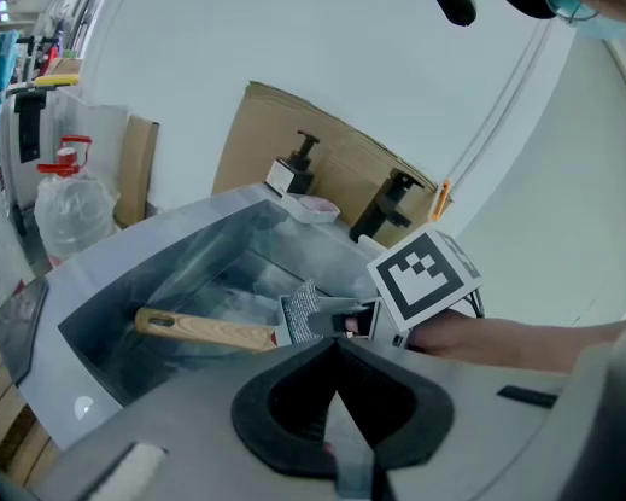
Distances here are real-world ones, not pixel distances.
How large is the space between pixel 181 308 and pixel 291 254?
227mm

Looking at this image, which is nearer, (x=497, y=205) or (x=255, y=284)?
(x=255, y=284)

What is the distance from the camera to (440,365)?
61 millimetres

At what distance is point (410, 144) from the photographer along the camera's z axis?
1.204 ft

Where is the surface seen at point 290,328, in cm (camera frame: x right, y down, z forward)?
(-3.5, 11.5, 25.5)

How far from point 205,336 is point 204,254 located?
11.2 centimetres

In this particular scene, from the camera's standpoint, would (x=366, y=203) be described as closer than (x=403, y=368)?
No

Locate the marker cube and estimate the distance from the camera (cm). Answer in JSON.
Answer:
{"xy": [422, 286], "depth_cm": 12.0}

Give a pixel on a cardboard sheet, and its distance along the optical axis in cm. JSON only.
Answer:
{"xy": [259, 135], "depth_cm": 43.1}

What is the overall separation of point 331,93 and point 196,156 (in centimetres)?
45.8

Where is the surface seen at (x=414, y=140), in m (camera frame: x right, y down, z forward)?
(0.241, -0.269, 0.361)

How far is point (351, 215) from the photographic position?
45.5 centimetres

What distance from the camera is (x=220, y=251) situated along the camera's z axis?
0.28 m

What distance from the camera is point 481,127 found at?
11.53 inches

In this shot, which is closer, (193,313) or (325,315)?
(325,315)

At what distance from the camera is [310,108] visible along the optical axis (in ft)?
1.23

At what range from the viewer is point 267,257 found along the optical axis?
0.41 meters

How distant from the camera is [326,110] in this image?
378 millimetres

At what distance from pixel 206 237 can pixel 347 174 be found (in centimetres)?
34.0
